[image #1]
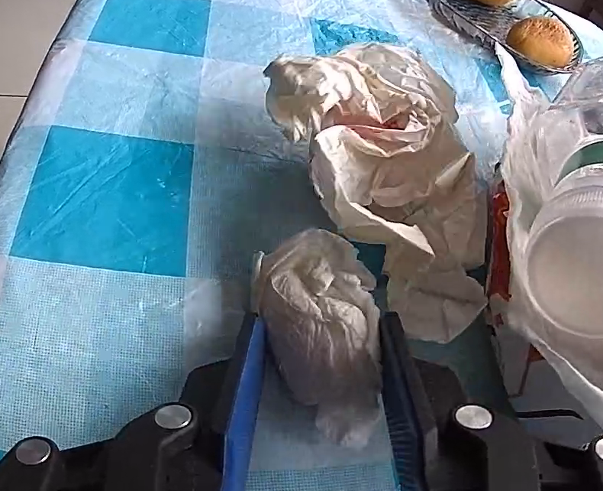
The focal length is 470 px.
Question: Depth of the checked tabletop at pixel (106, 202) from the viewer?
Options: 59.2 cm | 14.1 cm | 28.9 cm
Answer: 14.1 cm

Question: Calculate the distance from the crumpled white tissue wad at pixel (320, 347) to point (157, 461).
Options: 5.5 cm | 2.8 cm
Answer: 5.5 cm

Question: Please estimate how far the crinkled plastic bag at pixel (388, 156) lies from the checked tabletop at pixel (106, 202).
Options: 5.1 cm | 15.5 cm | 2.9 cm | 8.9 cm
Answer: 8.9 cm

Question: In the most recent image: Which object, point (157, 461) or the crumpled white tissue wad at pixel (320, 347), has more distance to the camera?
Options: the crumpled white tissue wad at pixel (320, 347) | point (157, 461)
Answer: the crumpled white tissue wad at pixel (320, 347)

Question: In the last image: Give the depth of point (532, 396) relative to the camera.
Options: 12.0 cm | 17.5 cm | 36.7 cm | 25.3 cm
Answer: 12.0 cm

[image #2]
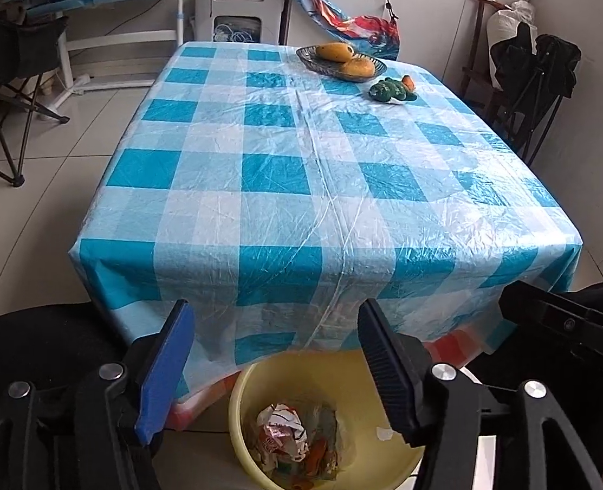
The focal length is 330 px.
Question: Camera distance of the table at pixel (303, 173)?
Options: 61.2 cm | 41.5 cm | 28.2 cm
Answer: 28.2 cm

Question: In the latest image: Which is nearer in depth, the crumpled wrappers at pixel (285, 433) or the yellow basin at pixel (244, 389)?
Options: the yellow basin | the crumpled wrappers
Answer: the yellow basin

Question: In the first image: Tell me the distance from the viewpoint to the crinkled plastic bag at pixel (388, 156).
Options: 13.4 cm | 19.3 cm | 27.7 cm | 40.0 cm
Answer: 13.4 cm

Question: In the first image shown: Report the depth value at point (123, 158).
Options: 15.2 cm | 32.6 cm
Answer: 15.2 cm

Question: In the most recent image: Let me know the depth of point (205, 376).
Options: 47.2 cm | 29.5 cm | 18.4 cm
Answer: 29.5 cm

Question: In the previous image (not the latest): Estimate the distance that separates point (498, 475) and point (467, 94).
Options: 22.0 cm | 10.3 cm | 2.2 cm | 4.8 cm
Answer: 22.0 cm

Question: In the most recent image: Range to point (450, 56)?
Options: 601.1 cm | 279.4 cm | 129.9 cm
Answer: 129.9 cm

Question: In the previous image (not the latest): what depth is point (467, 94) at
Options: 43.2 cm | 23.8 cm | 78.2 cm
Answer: 23.8 cm

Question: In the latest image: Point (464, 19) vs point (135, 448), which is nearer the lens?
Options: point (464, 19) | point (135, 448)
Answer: point (135, 448)

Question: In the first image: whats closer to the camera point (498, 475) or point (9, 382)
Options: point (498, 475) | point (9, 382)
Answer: point (498, 475)

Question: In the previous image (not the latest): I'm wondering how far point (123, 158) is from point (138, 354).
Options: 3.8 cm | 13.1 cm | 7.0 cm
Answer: 7.0 cm

